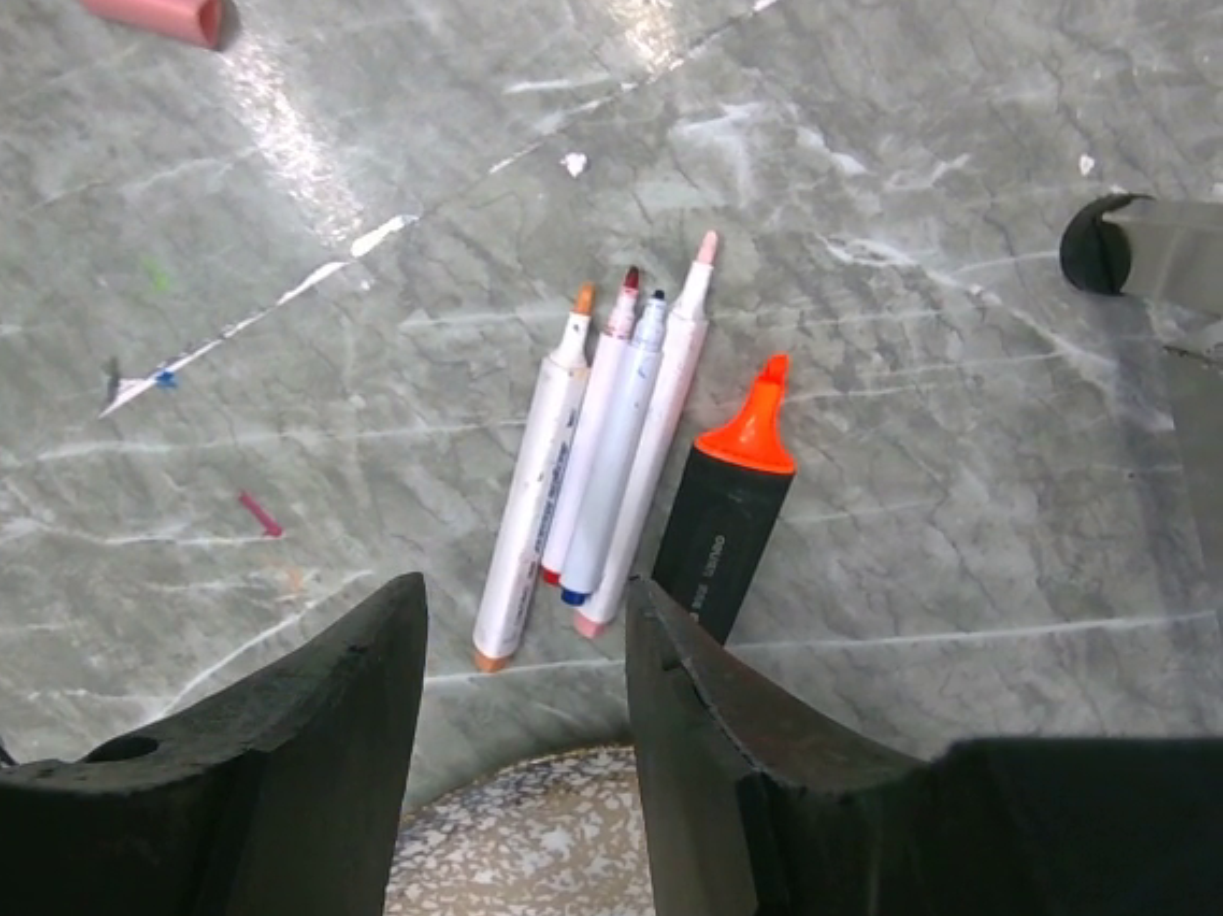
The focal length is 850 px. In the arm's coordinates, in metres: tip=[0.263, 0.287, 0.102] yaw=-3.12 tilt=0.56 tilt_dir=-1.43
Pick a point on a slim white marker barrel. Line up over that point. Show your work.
Slim white marker barrel: at (547, 441)
Going straight down, the gripper lands at: (555, 469)
Offset right in the image ≈ -0.002 m
Offset up in the image ≈ 0.007 m
Image right, in the arm's axes = (cos(yaw), sin(yaw)) = (cos(-3.12), sin(-3.12)) = (-1.000, -0.022)
Image up, in the arm's axes = (-sin(yaw), cos(yaw)) = (0.022, -1.000)
Move = offset right * image right + offset up * image up = -0.002 * (-1.000, -0.022) + 0.007 * (0.022, -1.000) = (0.002, -0.007) m
Target = tip + move = (0.263, 0.287) + (0.002, -0.007) = (0.265, 0.280) m
Distance to move = sqrt(0.002^2 + (-0.007)^2) = 0.007 m
Already lined up (within 0.02 m)? 0.007 < 0.02, so yes
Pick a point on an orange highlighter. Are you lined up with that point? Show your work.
Orange highlighter: at (738, 474)
Going straight down, the gripper lands at: (555, 469)
Offset right in the image ≈ 0.046 m
Offset up in the image ≈ 0.001 m
Image right, in the arm's axes = (cos(yaw), sin(yaw)) = (cos(-3.12), sin(-3.12)) = (-1.000, -0.022)
Image up, in the arm's axes = (-sin(yaw), cos(yaw)) = (0.022, -1.000)
Move = offset right * image right + offset up * image up = 0.046 * (-1.000, -0.022) + 0.001 * (0.022, -1.000) = (-0.046, -0.002) m
Target = tip + move = (0.263, 0.287) + (-0.046, -0.002) = (0.217, 0.285) m
Distance to move = sqrt((-0.046)^2 + (-0.002)^2) = 0.046 m
Lined up (within 0.02 m)? 0.046 >= 0.02, so no
